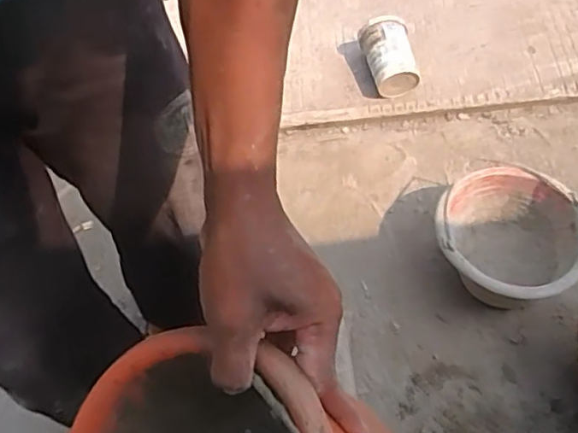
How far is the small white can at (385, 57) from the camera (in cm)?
135.3
